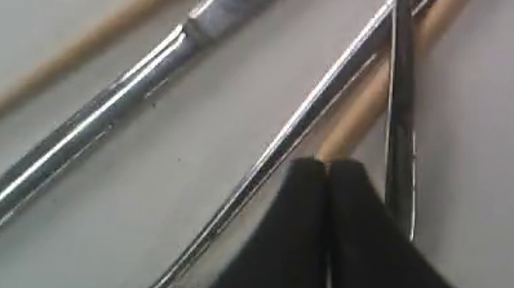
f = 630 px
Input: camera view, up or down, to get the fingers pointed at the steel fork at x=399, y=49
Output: up
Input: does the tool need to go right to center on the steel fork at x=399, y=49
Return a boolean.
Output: true
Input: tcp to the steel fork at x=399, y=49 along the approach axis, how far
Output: ~3.4 inches
